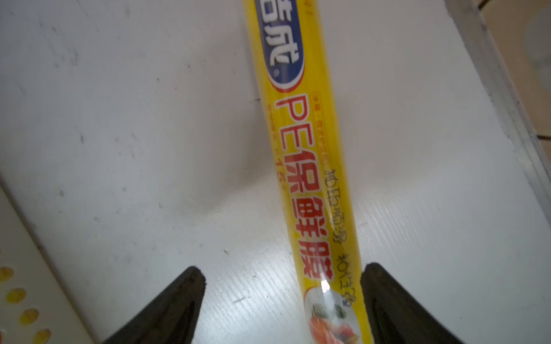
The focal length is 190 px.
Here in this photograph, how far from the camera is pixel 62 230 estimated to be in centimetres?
13.5

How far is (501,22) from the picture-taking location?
0.134 m

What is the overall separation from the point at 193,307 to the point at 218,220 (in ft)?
0.179

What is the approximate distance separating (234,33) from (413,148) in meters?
0.143

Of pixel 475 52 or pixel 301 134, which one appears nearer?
pixel 301 134

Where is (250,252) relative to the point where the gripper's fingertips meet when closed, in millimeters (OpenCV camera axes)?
(-20, 6, 45)

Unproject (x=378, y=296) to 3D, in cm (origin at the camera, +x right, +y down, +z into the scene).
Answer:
(4.2, 5.0, 8.1)

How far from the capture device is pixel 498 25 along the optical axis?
5.28 inches

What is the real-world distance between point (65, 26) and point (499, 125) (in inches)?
11.90

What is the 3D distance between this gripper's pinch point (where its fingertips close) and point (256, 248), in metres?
0.048

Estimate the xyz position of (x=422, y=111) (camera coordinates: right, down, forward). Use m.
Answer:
(0.101, -0.038, 0.134)

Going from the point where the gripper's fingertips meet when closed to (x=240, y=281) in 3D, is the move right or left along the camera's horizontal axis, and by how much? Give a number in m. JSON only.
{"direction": "left", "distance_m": 0.028}

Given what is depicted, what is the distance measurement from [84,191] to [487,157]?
285mm

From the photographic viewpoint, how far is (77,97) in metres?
0.128

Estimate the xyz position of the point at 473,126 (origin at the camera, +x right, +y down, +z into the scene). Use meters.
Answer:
(0.139, -0.028, 0.136)

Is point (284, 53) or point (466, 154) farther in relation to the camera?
point (466, 154)

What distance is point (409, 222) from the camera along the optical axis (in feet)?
0.460

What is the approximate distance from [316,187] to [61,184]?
172 millimetres

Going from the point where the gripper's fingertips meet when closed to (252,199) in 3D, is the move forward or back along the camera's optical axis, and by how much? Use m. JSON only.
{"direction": "forward", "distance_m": 0.042}

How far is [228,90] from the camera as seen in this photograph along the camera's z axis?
0.130m

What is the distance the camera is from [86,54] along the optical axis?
4.98 inches

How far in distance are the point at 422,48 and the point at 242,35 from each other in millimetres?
123

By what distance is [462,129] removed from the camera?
0.447ft

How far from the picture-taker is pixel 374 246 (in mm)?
141

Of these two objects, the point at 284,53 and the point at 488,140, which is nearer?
the point at 284,53
